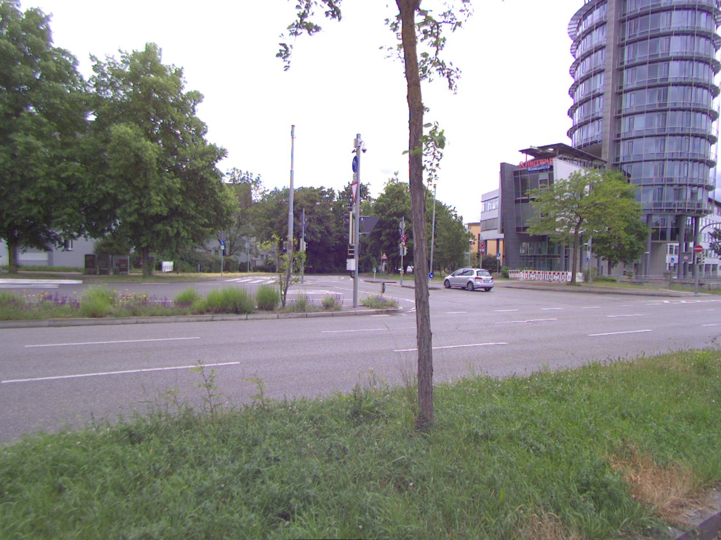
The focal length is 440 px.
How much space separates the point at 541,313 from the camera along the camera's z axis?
16.9 metres

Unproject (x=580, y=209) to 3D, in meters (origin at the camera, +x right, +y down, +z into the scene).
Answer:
(19.13, -5.01, 39.79)

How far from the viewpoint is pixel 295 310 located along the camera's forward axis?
47.0 feet

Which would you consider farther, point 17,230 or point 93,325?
point 17,230

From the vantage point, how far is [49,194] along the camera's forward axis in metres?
24.3

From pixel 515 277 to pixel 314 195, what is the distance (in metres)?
29.3

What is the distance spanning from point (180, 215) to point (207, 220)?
202 cm

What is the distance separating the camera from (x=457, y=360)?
7.68 metres

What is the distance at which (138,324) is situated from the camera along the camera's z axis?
451 inches

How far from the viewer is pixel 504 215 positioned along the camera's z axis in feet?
197

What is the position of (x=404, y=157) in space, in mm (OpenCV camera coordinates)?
(309, -769, 3193)

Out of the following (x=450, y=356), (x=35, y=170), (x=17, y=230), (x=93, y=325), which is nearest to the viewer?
(x=450, y=356)

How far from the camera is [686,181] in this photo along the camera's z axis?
68.4 metres

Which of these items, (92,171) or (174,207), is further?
(174,207)

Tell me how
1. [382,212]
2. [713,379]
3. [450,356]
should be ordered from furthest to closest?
[382,212] > [450,356] > [713,379]

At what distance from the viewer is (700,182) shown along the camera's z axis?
2729 inches

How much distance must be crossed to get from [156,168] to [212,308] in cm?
1727

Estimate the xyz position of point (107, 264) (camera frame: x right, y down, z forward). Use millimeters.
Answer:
(-19331, -384, 32932)

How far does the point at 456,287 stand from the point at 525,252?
42.5 meters

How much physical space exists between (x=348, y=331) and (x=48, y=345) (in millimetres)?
6400

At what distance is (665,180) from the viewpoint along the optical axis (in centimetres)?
6765

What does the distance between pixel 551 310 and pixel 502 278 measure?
89.3ft

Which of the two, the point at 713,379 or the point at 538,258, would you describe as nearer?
the point at 713,379
